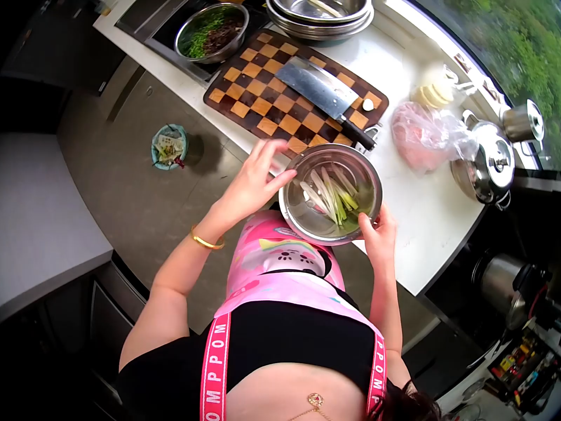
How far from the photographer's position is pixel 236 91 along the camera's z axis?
19.61 inches

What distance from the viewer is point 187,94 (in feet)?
1.772

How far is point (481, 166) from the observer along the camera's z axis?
345 mm

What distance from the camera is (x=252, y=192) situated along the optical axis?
30.9 centimetres

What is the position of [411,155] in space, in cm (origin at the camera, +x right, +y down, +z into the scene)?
(33.2, -14.0, 46.6)

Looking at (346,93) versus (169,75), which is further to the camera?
(169,75)

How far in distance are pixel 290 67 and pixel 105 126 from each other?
4.985ft

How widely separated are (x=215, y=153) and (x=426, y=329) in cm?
195.0

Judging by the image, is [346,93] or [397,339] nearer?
[397,339]

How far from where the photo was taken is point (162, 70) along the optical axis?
20.73 inches

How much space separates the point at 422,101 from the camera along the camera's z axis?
412 mm

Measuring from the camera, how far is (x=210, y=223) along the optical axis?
1.030 feet

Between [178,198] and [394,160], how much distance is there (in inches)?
48.38

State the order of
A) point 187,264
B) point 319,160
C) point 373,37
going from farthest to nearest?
point 373,37 → point 319,160 → point 187,264

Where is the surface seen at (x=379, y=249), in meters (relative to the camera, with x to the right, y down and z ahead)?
(0.159, 0.064, 0.318)

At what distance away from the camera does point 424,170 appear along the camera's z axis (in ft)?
1.522

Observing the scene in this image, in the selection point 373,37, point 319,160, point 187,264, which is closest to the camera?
point 187,264

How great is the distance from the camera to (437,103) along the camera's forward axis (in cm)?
39.0

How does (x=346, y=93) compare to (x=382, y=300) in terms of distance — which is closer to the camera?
(x=382, y=300)

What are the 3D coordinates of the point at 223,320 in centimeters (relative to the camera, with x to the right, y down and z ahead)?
(-6.7, 12.4, 21.7)

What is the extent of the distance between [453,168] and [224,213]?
0.605 m

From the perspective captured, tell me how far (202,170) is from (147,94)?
27.93 inches

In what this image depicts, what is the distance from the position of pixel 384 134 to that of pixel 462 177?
0.263 meters
